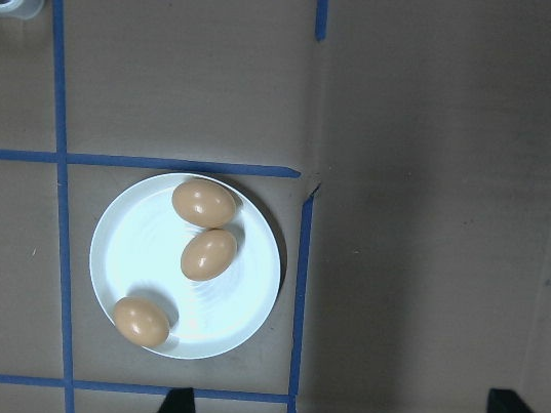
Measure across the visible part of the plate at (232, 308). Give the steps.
Actual size ~ 18.2 cm
Edge pixels: (107, 206), (263, 322)
Apparent size = sqrt((263 - 107)**2 + (322 - 206)**2) = 194 px
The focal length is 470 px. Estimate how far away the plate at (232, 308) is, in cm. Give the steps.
Distance = focal length * actual size / apparent size = 470 * 18.2 / 194 = 44.1 cm
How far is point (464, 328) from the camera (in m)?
0.472
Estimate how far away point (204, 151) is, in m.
0.444
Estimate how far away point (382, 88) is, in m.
0.429
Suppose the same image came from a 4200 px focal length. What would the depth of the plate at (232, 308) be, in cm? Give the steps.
Distance = focal length * actual size / apparent size = 4200 * 18.2 / 194 = 394.0 cm
